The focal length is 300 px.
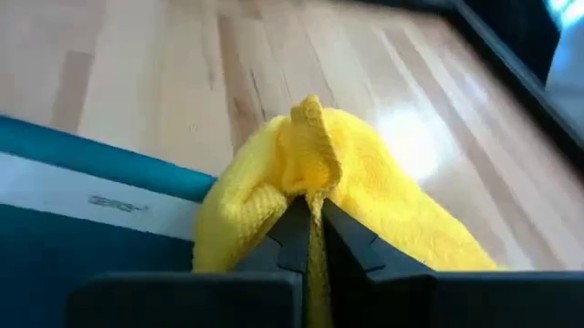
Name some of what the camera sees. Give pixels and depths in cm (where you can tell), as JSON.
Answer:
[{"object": "tablet", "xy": [92, 210]}, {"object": "cloth", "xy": [338, 183], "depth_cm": 9.9}]

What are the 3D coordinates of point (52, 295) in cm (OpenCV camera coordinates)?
(-9.5, 5.2, 11.7)

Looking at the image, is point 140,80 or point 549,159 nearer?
point 140,80

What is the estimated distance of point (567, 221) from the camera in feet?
0.801

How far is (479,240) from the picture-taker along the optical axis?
208mm

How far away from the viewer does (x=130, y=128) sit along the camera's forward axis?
0.603 ft

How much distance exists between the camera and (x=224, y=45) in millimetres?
253

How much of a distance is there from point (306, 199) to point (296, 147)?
0.062 feet

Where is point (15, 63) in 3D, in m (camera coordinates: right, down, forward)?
(-0.176, -0.065, 0.188)

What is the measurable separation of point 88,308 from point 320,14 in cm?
34.8

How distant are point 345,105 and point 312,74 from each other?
42 millimetres

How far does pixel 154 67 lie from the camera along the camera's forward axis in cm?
21.8

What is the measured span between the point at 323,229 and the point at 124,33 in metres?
0.233

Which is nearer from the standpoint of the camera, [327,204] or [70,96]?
[327,204]

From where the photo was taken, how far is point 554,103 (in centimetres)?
32.4

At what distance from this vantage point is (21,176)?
0.134 metres

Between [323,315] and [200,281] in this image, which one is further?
[323,315]

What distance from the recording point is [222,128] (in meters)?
0.203
